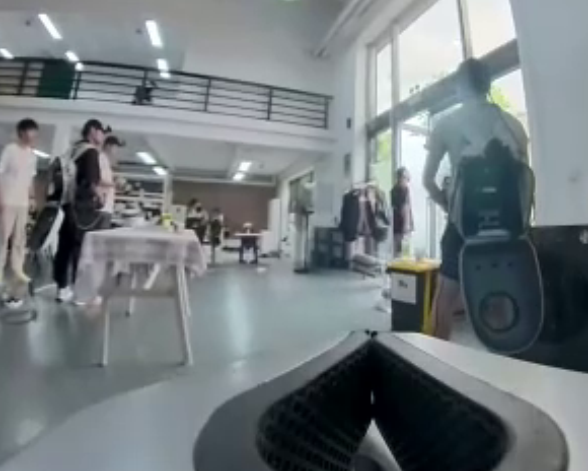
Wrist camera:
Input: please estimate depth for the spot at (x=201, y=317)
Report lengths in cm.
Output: 280.5
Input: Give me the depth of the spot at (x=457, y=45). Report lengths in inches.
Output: 118.8
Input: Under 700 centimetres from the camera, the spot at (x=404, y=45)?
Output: Yep
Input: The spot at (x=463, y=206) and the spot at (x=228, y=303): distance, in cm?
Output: 277.6
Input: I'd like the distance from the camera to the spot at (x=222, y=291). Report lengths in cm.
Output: 395.8
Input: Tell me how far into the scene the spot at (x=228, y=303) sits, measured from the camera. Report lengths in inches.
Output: 133.7
